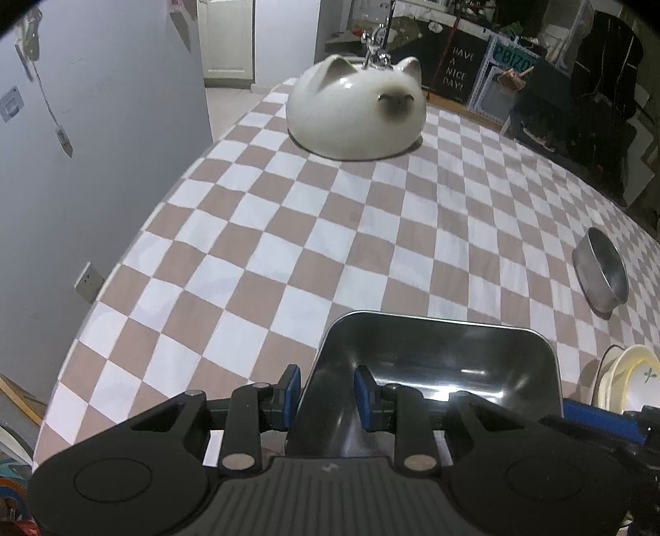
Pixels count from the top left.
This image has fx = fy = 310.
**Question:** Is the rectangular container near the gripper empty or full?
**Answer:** Empty

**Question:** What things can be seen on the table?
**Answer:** A cat-shaped pot, a metal tray, a metal cup and some bowls

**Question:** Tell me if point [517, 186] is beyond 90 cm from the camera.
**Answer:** nope

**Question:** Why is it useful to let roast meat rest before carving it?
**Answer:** Resting helps the meat hold on to its juices, so less runs out when it is cut.

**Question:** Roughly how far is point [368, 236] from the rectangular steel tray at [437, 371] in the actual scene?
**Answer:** 13.3 cm

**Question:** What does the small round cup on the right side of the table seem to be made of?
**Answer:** It seems to be made of shiny metal, probably stainless steel.

